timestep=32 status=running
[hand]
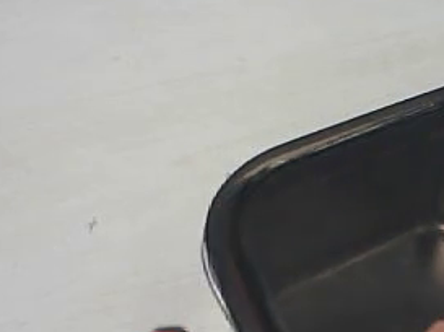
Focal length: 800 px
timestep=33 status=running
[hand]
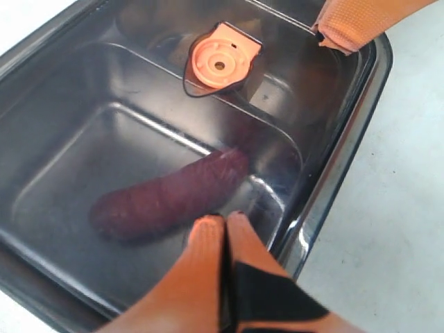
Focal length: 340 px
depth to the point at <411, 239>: 21 centimeters
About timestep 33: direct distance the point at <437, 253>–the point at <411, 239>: 2 centimeters
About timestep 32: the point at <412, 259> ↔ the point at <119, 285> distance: 13 centimeters
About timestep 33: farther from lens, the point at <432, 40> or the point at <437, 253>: the point at <432, 40>
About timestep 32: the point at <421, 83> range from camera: 43 centimeters
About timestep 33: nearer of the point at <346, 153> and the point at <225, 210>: the point at <346, 153>
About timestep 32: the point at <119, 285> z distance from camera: 35 centimeters
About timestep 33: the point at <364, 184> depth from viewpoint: 23 centimeters
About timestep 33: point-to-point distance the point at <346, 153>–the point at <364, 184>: 9 centimeters
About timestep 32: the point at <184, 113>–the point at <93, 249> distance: 9 centimeters
